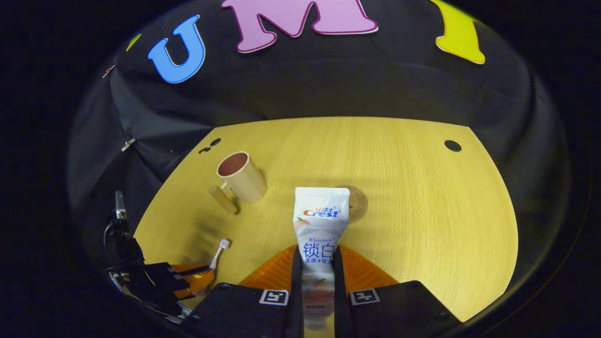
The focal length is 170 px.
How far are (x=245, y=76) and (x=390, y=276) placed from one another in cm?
59.3

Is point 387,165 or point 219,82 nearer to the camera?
point 387,165

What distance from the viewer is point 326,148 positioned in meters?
0.460

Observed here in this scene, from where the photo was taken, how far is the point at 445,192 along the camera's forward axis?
10.25 inches

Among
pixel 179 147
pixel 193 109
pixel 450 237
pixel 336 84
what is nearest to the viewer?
pixel 450 237

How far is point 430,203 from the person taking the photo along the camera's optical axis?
0.258 m

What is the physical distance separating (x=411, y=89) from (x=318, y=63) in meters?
0.274

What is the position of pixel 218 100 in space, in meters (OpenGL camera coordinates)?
(-0.325, 0.304, -0.558)

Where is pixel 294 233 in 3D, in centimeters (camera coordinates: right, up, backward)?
(-1.4, -13.7, -29.8)

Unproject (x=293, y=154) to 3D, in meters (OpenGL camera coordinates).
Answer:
(-0.019, 0.045, -0.473)

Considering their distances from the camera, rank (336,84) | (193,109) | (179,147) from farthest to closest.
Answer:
(179,147)
(193,109)
(336,84)

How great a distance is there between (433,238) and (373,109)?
449 mm

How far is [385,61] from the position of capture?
30.7 centimetres

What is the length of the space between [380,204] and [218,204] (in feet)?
1.261

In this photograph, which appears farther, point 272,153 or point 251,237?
point 272,153

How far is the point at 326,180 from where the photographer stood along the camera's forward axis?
1.233ft

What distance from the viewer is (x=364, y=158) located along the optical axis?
39.6 centimetres

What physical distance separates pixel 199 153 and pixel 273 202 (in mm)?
494

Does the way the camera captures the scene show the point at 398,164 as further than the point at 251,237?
Yes

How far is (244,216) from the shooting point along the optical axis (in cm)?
35.3

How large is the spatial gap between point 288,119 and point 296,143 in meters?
0.202

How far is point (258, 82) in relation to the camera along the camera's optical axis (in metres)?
0.458

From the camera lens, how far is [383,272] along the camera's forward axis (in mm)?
80
